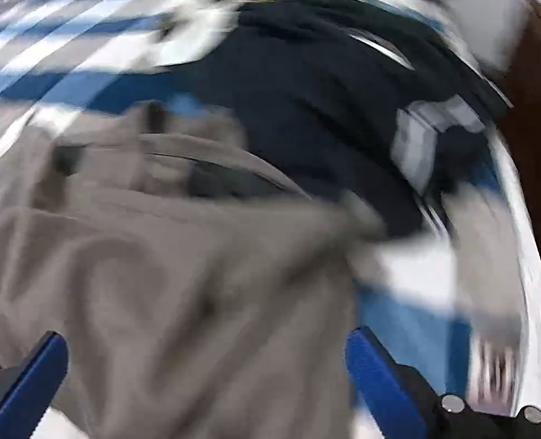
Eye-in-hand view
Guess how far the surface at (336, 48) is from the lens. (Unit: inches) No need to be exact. It's roughly 15 inches from the lens.
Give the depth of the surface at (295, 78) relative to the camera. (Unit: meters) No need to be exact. Approximately 0.42 meters.
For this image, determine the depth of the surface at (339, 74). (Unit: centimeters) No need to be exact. Depth: 38 centimeters.
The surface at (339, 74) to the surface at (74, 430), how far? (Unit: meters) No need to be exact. It comes to 0.46 meters.
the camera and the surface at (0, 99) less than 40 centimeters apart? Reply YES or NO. NO.
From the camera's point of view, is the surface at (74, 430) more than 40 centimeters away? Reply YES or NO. NO.
